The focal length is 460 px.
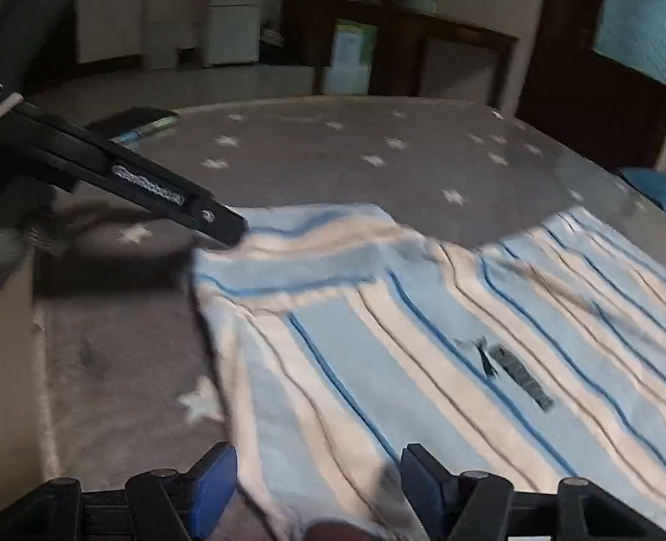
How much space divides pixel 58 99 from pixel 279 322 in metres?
3.788

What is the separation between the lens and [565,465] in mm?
180

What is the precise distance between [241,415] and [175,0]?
14.922 feet

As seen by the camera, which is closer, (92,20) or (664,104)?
(664,104)

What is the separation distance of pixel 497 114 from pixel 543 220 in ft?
1.299

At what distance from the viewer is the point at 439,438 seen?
18.6 cm

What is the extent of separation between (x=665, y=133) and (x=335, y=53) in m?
3.281

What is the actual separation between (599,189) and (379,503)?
1.713 ft

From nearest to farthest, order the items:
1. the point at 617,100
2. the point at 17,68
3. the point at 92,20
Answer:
the point at 17,68, the point at 617,100, the point at 92,20

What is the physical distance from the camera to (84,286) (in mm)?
243

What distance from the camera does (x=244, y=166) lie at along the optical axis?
396 millimetres

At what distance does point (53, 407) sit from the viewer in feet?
0.572

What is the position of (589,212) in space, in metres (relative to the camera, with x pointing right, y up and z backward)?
(0.277, 0.073, -0.442)

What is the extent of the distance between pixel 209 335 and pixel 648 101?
235.8 cm

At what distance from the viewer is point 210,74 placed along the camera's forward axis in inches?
141.73

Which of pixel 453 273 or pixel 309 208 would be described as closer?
pixel 453 273

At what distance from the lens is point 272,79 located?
3.506 m

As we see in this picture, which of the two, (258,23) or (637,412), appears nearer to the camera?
(637,412)

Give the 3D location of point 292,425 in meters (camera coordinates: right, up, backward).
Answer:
(-0.017, -0.064, -0.181)

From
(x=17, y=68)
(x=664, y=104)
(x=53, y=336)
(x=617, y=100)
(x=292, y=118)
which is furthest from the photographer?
(x=617, y=100)

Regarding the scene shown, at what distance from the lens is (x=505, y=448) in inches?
7.30

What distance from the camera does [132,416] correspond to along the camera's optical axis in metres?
0.179

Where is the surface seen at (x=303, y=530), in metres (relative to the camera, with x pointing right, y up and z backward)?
(-0.010, -0.092, -0.144)
